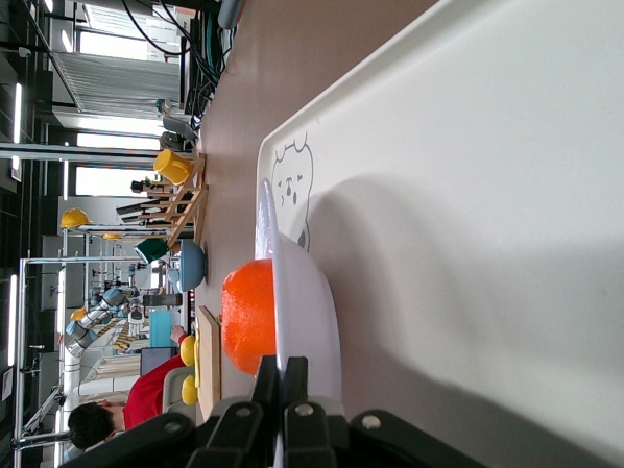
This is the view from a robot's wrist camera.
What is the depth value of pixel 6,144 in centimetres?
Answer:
~117.5 centimetres
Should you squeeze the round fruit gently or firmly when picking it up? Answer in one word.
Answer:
Gently
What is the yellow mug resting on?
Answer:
A wooden stand
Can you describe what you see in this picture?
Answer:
Your black gripper is at a white dish with an orange fruit by it, beside a large white tray with an animal drawing, in a workshop with a person in red and a robot arm in the background.
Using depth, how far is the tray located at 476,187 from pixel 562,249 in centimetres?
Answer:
~3.9 centimetres
